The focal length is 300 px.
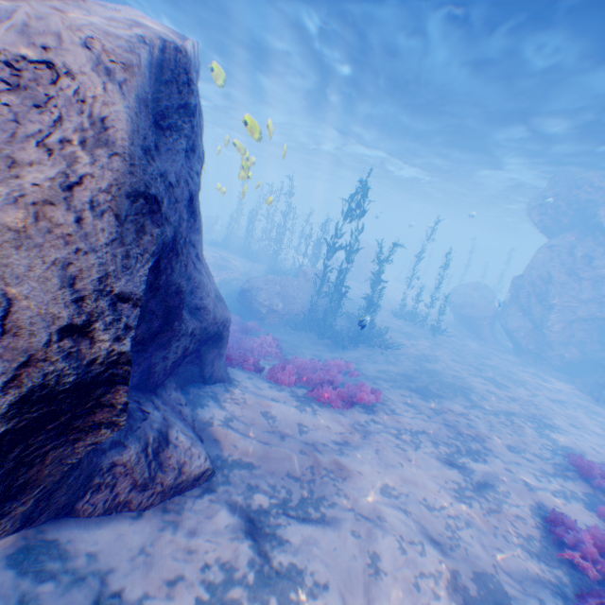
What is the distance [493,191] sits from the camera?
99.7 feet

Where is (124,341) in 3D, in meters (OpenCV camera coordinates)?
(-1.54, 0.34, 2.62)

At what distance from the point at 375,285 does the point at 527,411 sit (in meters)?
8.62

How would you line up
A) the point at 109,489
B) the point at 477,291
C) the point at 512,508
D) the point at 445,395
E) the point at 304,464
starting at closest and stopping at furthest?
the point at 109,489, the point at 304,464, the point at 512,508, the point at 445,395, the point at 477,291

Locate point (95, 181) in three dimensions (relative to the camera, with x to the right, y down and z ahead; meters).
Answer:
(-1.72, -1.01, 2.51)

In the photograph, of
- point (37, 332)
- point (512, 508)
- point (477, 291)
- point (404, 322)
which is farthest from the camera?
point (477, 291)

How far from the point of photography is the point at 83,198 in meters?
2.45

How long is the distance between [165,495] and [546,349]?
77.3 feet

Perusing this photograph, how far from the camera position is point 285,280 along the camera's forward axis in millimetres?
19875

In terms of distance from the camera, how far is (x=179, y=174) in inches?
171

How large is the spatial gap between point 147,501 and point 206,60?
971 inches

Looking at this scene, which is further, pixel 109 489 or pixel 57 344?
pixel 109 489

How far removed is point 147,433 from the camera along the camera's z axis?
13.5ft

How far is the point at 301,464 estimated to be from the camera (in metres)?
5.99

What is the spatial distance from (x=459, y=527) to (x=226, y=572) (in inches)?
171

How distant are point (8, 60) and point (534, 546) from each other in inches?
395

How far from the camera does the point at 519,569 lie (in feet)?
16.8

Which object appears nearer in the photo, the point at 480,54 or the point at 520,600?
the point at 520,600

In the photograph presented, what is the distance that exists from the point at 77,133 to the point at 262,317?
50.4 feet

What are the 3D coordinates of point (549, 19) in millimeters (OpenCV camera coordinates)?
(7917, -9067, 9688)

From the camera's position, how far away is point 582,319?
1903 cm

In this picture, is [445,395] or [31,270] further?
[445,395]

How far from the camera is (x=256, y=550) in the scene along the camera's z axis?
13.8ft
